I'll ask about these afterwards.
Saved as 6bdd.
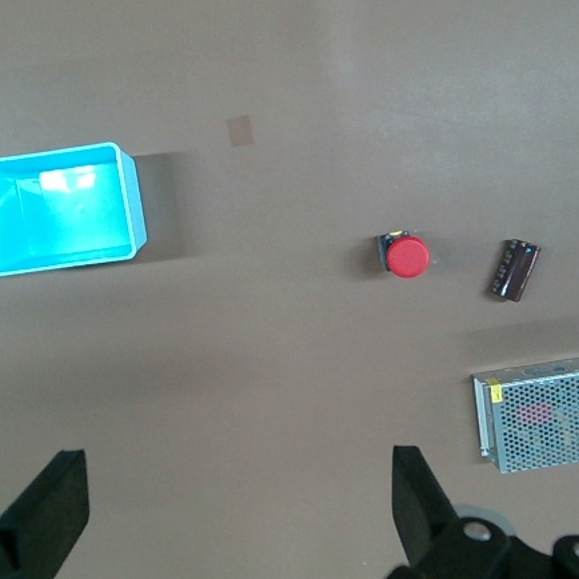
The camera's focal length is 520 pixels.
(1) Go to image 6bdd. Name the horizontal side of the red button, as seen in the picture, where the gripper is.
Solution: Left.
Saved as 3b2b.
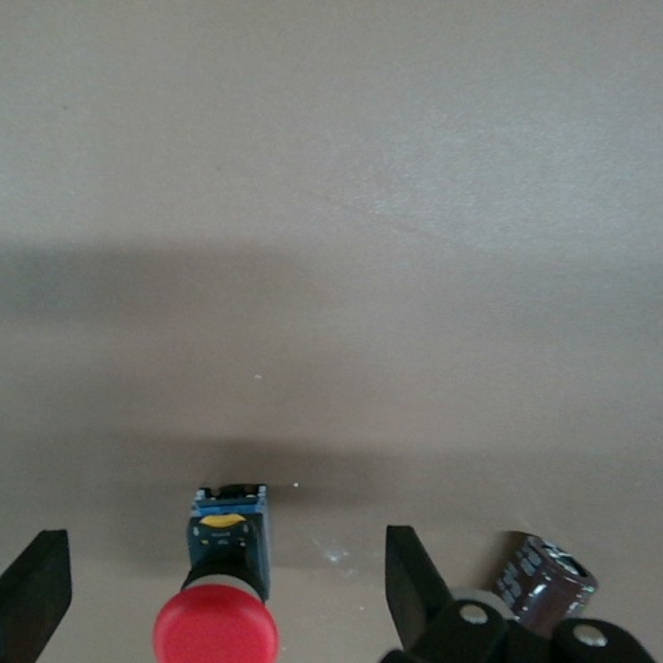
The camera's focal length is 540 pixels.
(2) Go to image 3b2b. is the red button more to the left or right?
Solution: Left.
